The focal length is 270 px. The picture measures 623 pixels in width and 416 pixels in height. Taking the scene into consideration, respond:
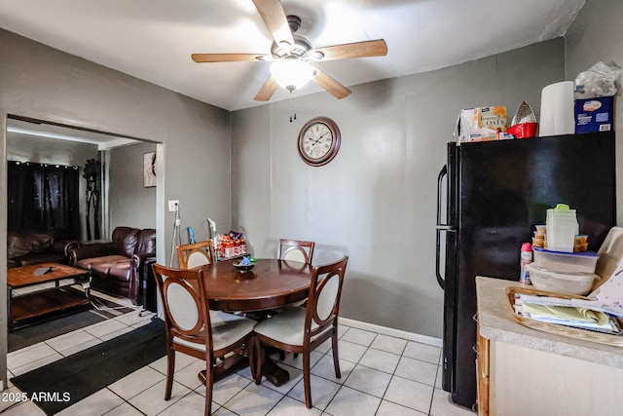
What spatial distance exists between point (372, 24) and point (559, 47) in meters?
1.38

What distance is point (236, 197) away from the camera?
141 inches

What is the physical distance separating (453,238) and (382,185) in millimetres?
1040

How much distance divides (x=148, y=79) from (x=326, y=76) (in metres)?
1.91

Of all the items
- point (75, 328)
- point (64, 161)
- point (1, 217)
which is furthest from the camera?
point (64, 161)

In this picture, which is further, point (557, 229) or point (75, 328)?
point (75, 328)

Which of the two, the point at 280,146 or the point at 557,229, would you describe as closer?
the point at 557,229

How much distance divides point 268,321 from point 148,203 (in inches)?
149

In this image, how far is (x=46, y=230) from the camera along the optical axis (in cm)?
472

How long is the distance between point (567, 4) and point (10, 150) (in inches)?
285

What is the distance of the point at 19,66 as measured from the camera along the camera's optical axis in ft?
6.26

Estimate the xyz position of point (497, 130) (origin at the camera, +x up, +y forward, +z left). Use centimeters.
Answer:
(47, 162, -113)

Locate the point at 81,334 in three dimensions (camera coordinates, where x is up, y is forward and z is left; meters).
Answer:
(-1.23, 2.62, 2.24)

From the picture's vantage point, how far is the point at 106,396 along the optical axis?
1.80 m

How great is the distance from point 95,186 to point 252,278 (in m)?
5.20

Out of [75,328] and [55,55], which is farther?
[75,328]

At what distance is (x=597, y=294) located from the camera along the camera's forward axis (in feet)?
3.40

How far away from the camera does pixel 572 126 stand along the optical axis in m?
1.40

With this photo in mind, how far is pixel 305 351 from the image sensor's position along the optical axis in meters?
1.68

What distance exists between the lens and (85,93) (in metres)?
2.24

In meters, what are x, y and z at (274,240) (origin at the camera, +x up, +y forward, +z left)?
(-0.39, 3.28, 0.45)

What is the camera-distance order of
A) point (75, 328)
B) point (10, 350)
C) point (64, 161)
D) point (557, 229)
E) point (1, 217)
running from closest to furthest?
point (557, 229), point (1, 217), point (10, 350), point (75, 328), point (64, 161)

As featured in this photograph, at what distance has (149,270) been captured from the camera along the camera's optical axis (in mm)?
3082
